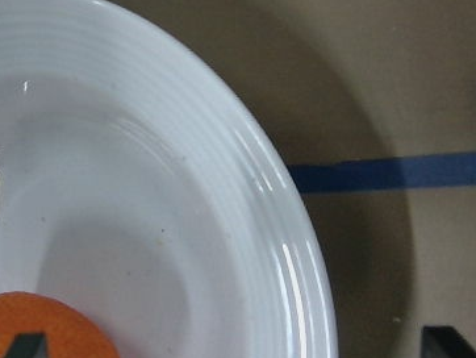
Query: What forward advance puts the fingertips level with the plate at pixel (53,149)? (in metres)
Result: approximately 0.088 metres
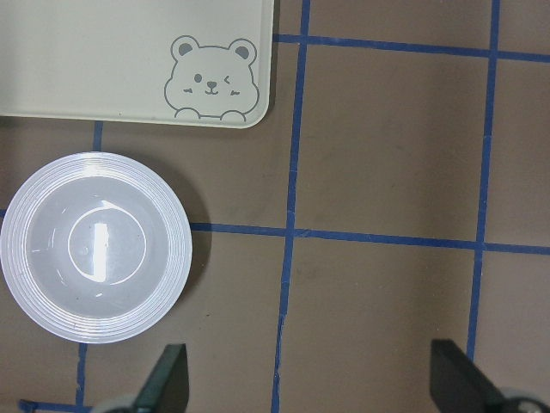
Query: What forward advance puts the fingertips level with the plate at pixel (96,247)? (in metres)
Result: approximately 0.328 metres
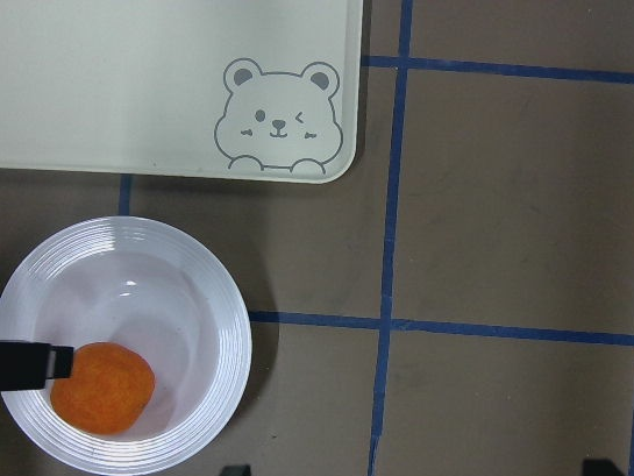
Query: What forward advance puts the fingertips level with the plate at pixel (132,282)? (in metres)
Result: approximately 0.326 metres
